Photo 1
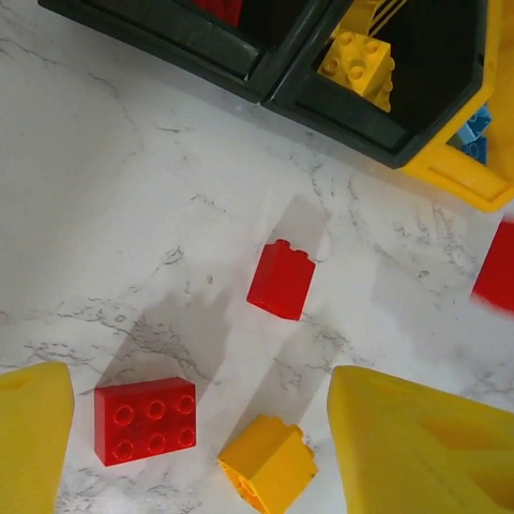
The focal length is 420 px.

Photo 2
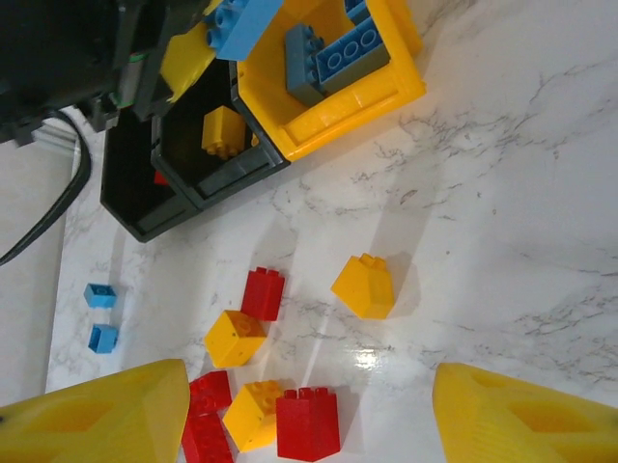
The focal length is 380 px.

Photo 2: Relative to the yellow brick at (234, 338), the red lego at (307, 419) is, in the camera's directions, 5.9 cm to the right, 3.7 cm down and 6.0 cm back.
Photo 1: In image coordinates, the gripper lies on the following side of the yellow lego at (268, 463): left.
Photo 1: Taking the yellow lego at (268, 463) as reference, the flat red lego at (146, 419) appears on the left side in the photo.
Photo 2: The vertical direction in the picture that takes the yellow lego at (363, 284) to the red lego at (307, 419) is down.
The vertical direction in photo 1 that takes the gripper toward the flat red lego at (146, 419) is down.
